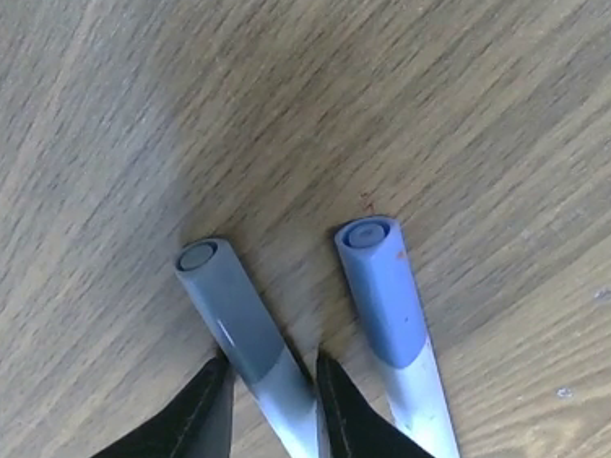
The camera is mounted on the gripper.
As the crow flies, the surface at (512, 249) to the surface at (184, 207) is 0.065 m.
As the crow flies, the surface at (12, 393) to the surface at (51, 419) is 0.013 m.
As the crow flies, the surface at (199, 255) to the surface at (210, 25) is 0.043 m.
From the lens, the surface at (199, 255) is about 0.125 m away.
